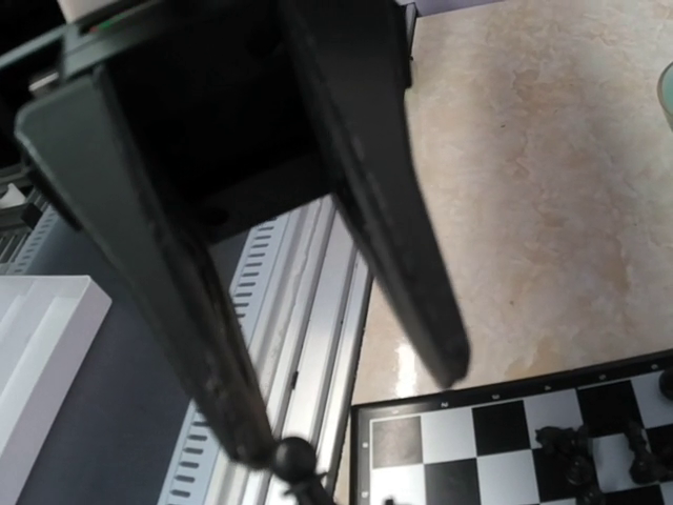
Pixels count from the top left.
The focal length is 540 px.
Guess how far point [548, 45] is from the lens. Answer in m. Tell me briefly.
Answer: From the viewpoint of this photo, point [548, 45] is 0.543 metres away.
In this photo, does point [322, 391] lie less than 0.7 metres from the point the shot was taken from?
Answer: yes
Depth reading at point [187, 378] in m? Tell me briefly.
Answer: Relative to the camera, point [187, 378] sits at a depth of 0.081 metres.
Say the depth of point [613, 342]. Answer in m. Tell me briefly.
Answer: The camera sees point [613, 342] at a depth of 0.319 metres.
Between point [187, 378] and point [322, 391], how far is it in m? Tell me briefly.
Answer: A string stretched from point [322, 391] to point [187, 378] would measure 0.306 metres.
